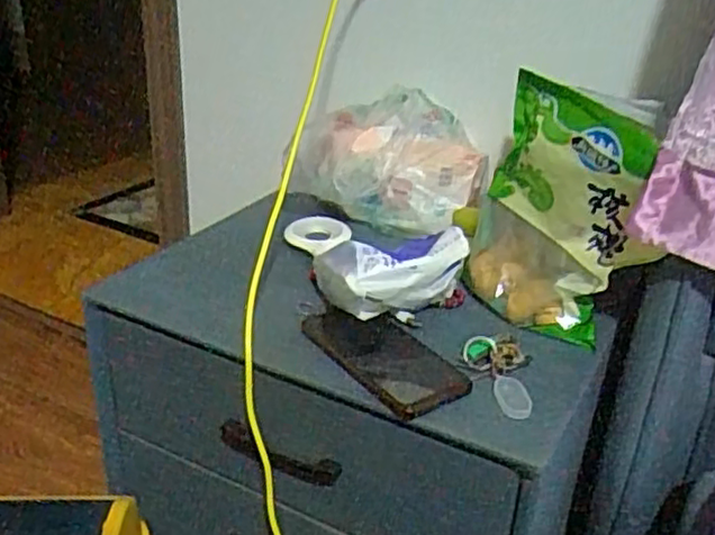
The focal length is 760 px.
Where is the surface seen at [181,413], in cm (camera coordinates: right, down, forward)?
(-18.1, 15.0, 77.8)

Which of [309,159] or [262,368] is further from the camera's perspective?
[309,159]

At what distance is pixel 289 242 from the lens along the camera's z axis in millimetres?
888

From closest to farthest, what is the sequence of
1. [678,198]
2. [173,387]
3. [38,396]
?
[678,198]
[173,387]
[38,396]

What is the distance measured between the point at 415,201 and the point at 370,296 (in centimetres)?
24.9

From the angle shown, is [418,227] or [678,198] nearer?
[678,198]

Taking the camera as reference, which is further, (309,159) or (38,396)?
(38,396)

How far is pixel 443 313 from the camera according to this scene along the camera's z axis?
0.763 metres

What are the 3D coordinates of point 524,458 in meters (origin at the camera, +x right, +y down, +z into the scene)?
(0.129, 0.147, 0.583)

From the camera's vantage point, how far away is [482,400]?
64.0 cm

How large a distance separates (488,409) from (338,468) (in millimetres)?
158

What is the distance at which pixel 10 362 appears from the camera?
1429mm

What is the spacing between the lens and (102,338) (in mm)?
789

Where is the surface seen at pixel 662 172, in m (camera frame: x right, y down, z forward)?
(0.254, -0.079, 0.630)

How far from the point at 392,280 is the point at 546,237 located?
17.3cm

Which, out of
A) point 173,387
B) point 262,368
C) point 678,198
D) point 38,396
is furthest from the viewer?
point 38,396

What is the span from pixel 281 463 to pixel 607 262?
0.364m

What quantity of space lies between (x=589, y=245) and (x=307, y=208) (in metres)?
0.374

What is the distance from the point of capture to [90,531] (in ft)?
2.140

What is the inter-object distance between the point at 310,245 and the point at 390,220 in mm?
121

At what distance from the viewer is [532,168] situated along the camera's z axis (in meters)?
0.714

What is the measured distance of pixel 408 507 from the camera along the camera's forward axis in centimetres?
67.8

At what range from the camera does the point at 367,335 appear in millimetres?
718
